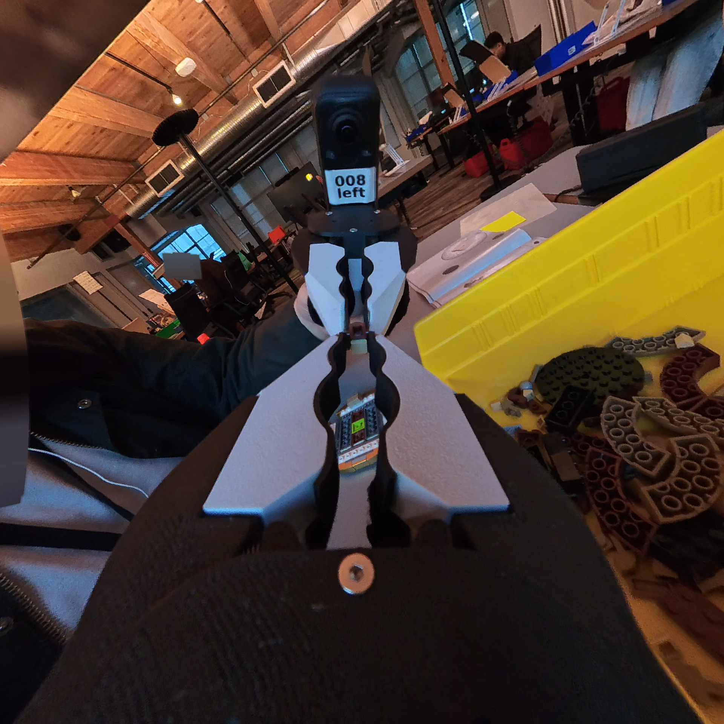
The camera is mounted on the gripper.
Q: Guess how far the spot at pixel (x=486, y=384) is from the lens.
A: 26cm.
Q: Guess how far the spot at pixel (x=308, y=10) is from the lens.
A: 484cm.
Q: Guess how far the spot at pixel (x=105, y=497) is from the lens.
A: 32cm.
